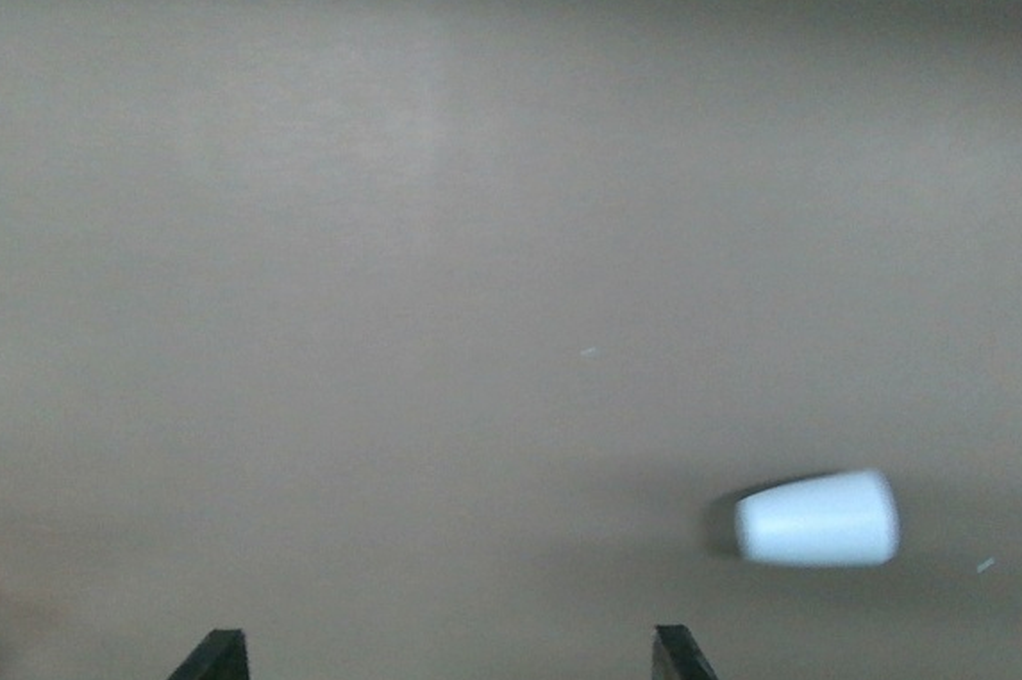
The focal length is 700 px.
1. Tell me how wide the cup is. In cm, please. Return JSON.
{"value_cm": 7.2}
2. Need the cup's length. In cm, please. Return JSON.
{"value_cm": 12.3}
